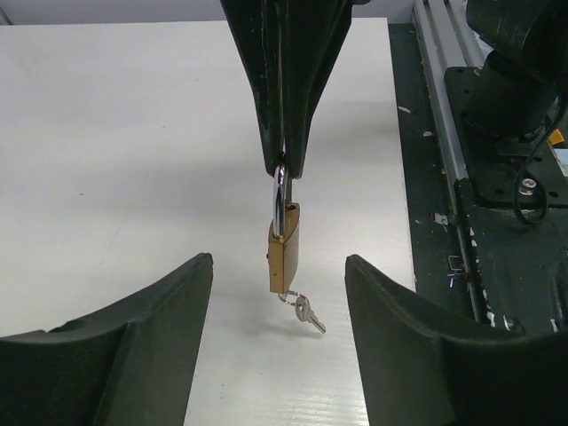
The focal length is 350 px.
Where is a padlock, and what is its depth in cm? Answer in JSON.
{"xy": [282, 248], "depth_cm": 15.1}
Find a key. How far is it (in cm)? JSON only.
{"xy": [304, 312], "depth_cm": 22.1}
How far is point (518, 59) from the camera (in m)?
0.237
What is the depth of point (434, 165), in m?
0.332
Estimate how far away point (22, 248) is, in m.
0.284
